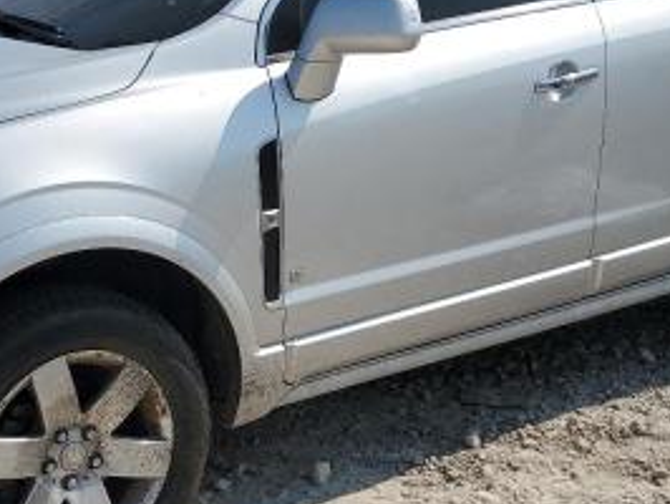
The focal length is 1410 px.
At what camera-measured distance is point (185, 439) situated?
3293mm

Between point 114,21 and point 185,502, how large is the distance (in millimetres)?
1215

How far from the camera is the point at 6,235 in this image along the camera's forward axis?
2.89m

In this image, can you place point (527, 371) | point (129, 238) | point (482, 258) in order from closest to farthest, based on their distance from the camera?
point (129, 238) → point (482, 258) → point (527, 371)

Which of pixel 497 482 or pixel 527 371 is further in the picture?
pixel 527 371

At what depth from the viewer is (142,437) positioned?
3.29m

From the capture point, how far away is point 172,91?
3.23 metres

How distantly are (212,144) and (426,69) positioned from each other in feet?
2.29

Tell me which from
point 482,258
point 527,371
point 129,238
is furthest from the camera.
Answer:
point 527,371

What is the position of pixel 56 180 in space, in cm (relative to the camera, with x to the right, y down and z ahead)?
(-60, -15, 298)

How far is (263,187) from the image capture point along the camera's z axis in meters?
3.32

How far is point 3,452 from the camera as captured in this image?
118 inches

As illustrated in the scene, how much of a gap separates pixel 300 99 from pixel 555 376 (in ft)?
5.71

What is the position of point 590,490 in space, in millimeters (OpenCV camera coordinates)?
(700, 655, 3940)

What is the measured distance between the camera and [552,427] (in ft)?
14.2

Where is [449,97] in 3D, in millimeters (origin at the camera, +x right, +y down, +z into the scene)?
(294, -401, 3673)

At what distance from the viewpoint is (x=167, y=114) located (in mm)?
3192

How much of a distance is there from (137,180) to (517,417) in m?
1.77

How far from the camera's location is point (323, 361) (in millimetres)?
3586

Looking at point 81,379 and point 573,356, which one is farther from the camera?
point 573,356

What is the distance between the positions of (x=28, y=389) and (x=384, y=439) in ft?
4.76

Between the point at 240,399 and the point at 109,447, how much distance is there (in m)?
0.42
